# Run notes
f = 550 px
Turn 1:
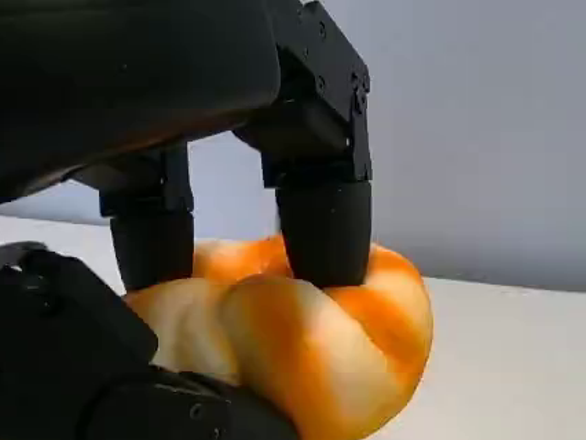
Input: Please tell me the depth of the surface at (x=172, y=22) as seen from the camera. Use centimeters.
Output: 7.0 centimetres
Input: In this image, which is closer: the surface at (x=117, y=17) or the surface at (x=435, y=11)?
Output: the surface at (x=117, y=17)
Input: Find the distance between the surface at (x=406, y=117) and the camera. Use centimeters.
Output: 41.8 centimetres
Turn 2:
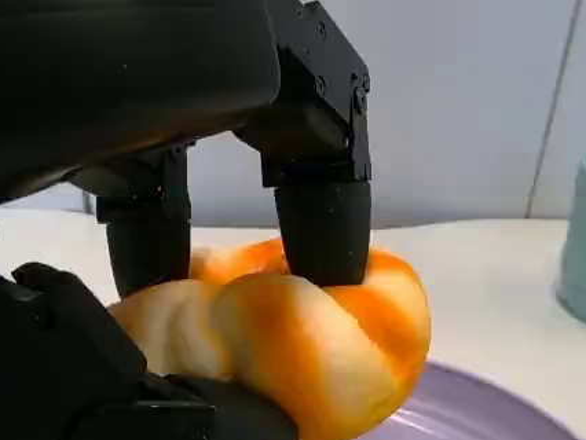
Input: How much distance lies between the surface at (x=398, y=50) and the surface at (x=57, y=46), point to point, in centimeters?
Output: 39.6 centimetres
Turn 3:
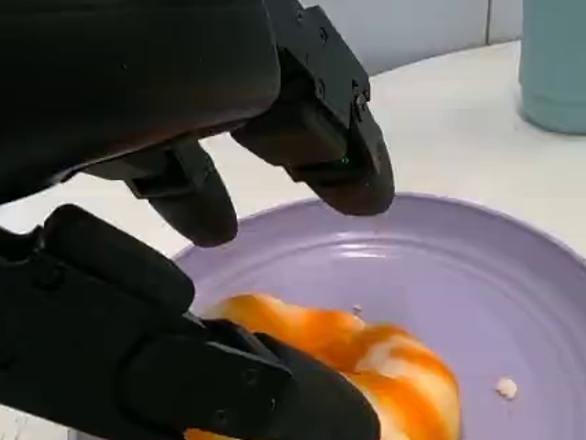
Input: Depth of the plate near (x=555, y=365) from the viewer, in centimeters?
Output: 19.7 centimetres
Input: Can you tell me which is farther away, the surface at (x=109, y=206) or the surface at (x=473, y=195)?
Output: the surface at (x=109, y=206)
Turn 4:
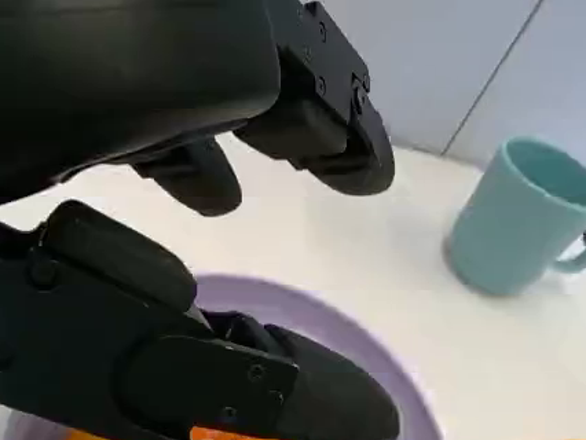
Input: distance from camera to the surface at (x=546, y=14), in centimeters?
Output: 43.0 centimetres
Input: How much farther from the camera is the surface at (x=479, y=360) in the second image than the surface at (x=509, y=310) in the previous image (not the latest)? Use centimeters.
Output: 8.8 centimetres
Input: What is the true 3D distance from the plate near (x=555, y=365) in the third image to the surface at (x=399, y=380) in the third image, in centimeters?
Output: 7.0 centimetres
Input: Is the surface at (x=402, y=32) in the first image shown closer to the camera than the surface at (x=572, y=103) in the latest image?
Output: yes
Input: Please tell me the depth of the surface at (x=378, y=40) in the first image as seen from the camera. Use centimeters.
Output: 39.7 centimetres
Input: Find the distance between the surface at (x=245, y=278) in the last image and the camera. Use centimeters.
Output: 30.3 centimetres
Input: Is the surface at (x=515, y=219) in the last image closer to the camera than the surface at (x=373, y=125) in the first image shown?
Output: yes
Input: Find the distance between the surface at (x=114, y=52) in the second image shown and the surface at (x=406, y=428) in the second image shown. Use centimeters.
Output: 22.9 centimetres
